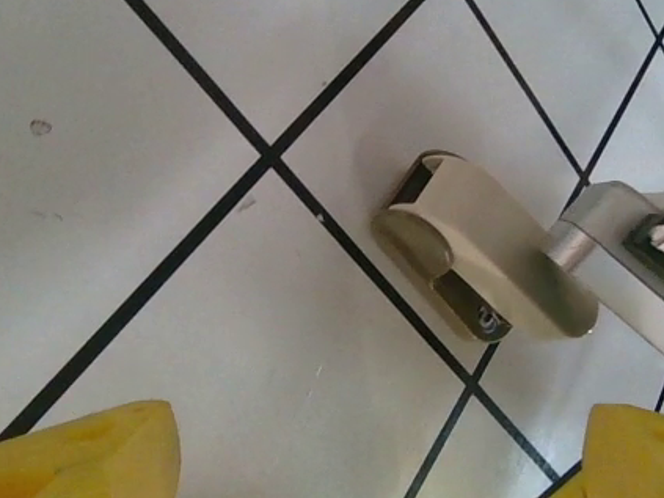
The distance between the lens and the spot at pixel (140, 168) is 5.8 inches.
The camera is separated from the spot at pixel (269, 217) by 6.5 inches.
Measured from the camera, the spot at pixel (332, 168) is 7.0 inches away.
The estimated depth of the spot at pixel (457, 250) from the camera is 6.7 inches.
